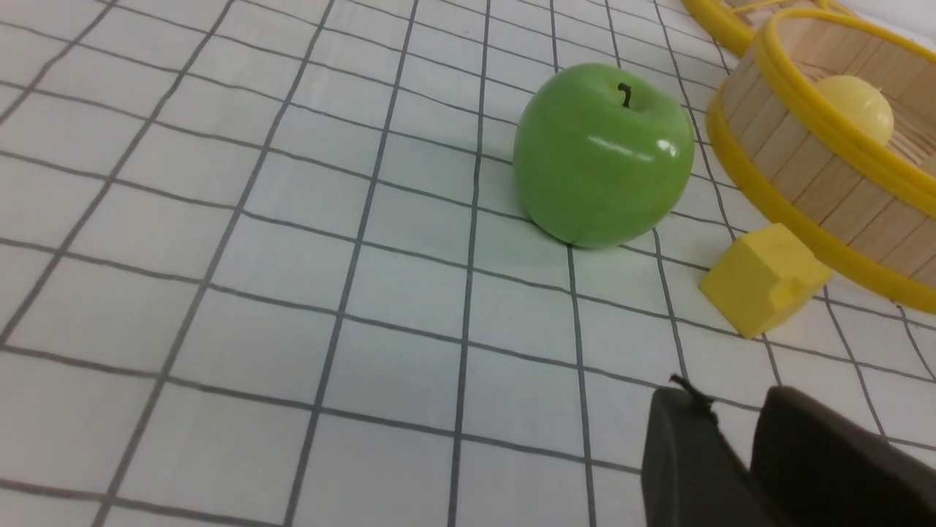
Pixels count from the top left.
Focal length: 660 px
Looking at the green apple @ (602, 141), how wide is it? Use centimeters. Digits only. 7.7
